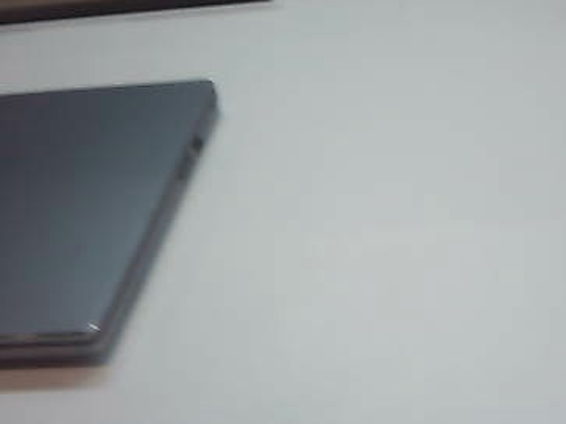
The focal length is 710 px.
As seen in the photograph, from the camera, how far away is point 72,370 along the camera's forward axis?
31.1 cm

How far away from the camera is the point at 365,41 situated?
1.762 feet

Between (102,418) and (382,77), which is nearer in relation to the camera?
(102,418)

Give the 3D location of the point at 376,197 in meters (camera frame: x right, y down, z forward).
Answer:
(0.049, -0.008, 0.371)

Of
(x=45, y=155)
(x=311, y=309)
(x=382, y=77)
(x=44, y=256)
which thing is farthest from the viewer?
(x=382, y=77)

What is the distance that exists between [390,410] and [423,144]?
187 mm

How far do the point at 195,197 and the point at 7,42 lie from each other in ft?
1.169

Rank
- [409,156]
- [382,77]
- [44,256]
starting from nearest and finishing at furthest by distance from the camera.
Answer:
1. [44,256]
2. [409,156]
3. [382,77]

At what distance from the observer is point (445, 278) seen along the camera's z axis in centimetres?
31.1

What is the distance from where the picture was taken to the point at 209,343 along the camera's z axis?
0.307 metres

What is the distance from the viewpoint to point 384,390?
26.9 centimetres

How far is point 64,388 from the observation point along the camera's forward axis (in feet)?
0.991

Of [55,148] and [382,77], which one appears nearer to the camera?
[55,148]

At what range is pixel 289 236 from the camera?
35.7 centimetres

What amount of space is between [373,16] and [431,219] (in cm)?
28.2

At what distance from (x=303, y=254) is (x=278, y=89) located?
7.36 inches

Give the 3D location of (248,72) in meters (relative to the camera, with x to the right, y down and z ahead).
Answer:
(-0.025, -0.103, 0.527)

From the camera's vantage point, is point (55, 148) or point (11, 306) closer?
point (11, 306)

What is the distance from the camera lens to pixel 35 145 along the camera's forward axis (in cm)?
44.1

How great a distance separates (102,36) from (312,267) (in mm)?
394

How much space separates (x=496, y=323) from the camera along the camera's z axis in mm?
284

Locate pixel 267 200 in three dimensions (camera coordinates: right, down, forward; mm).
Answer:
(-8, -6, 387)

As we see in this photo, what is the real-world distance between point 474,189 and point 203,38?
319mm
